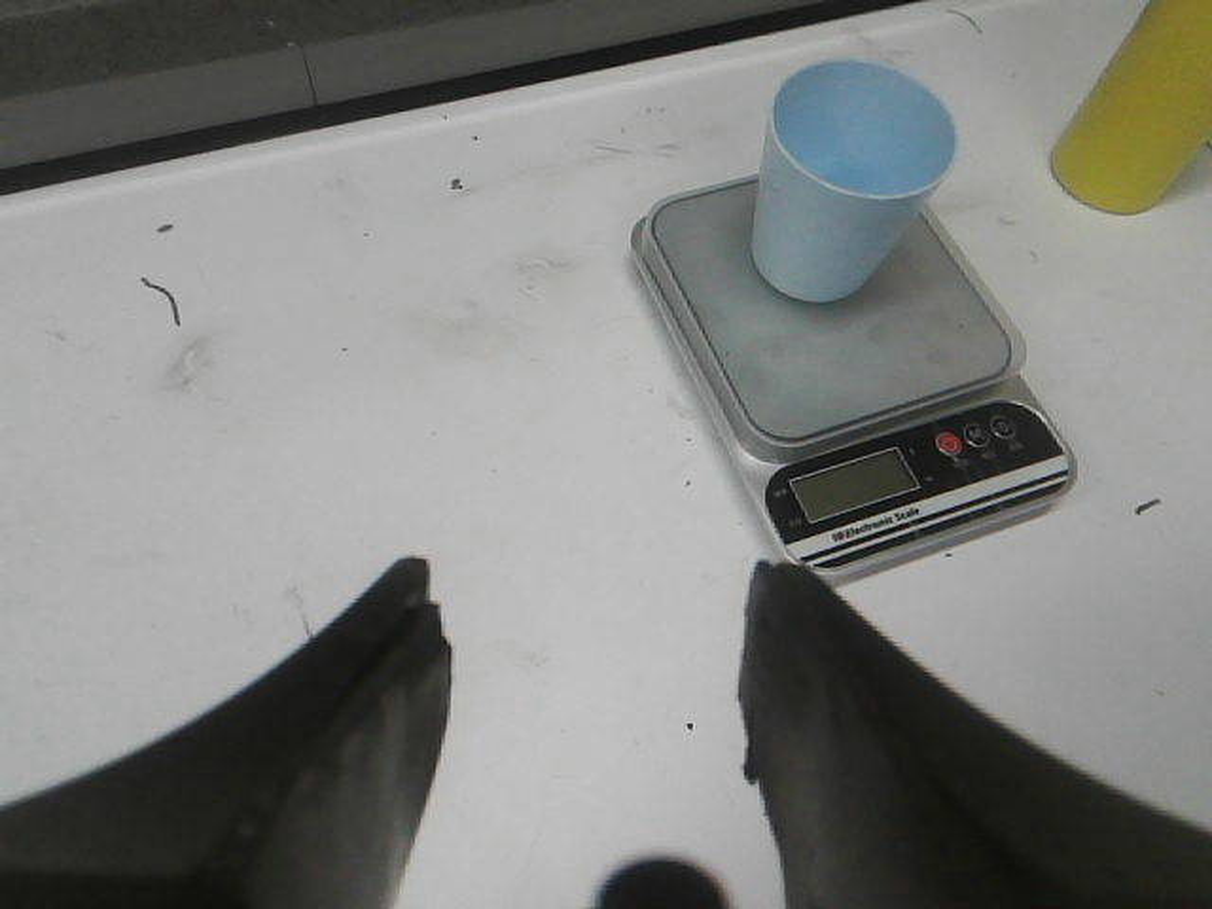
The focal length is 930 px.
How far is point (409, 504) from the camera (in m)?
0.403
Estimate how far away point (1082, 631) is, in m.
0.397
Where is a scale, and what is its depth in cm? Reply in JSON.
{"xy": [885, 430], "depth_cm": 41.4}
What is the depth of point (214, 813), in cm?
6.6
